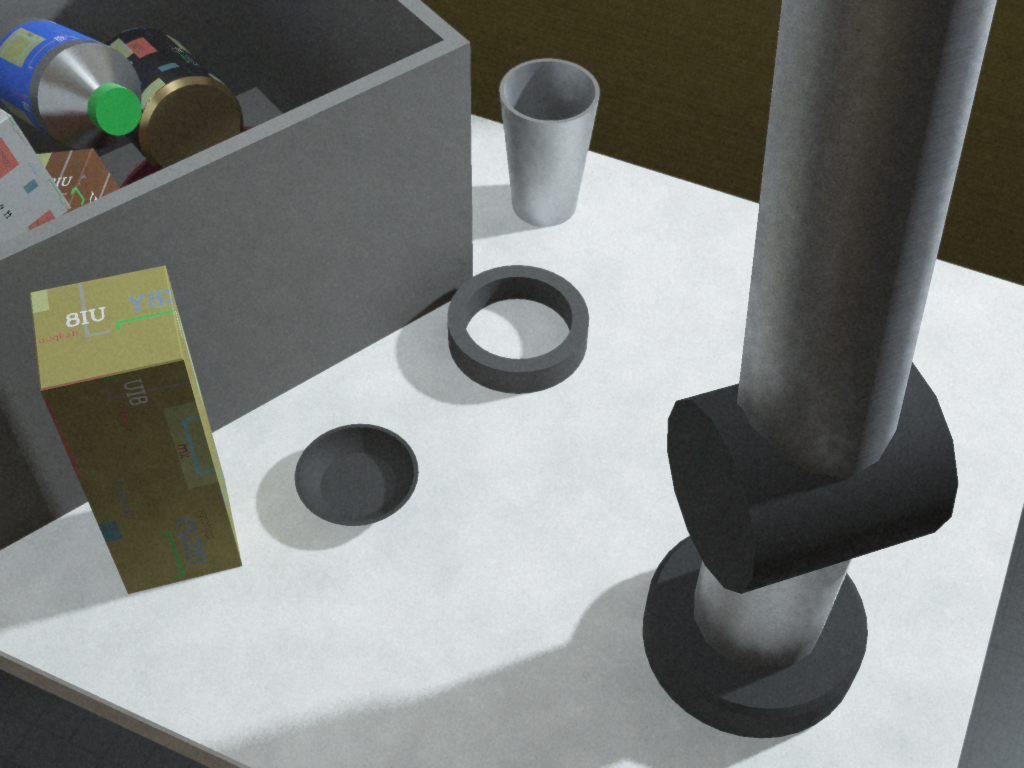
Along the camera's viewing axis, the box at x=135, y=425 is 691 millimeters out.
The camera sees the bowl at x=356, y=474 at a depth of 863 millimeters.
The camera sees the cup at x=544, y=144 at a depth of 935 millimeters.
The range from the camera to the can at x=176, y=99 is 878 millimeters.
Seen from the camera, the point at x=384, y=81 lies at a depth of 775 millimeters.
